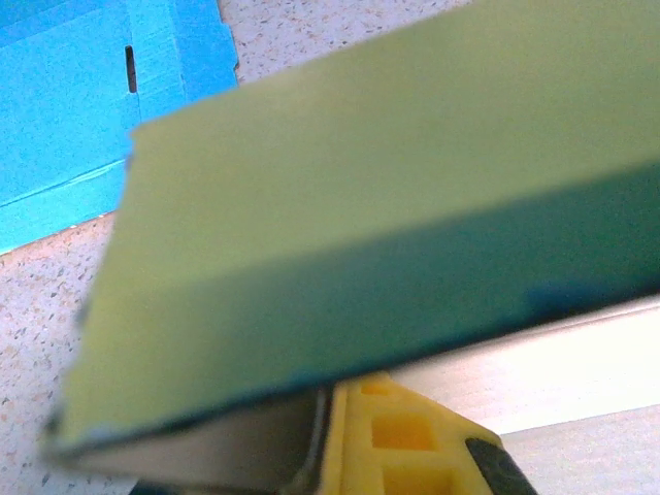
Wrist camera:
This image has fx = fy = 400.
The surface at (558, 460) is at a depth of 12 centimeters.
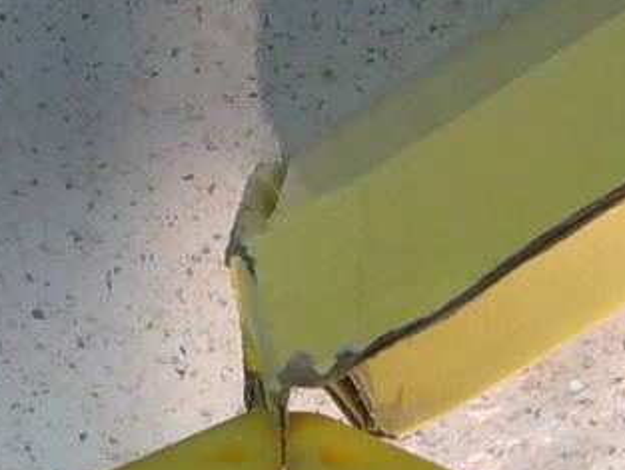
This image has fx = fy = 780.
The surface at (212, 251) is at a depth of 23 centimeters.
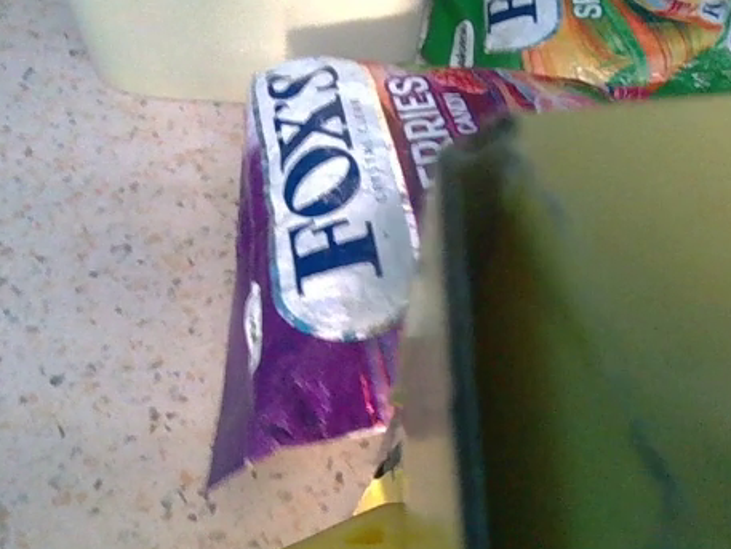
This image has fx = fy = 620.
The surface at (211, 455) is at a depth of 15 centimeters.
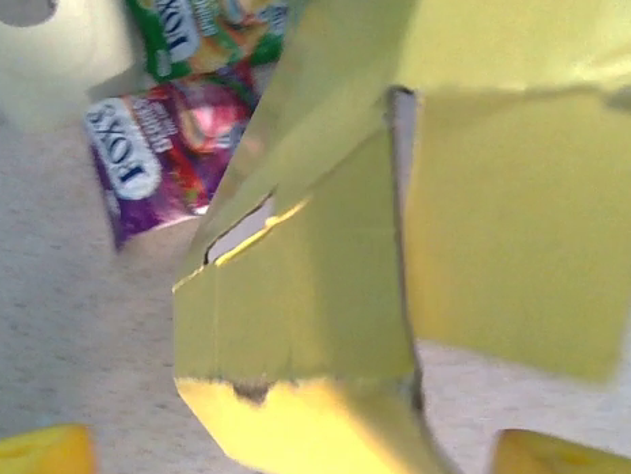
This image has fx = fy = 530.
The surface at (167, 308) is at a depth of 35 centimeters.
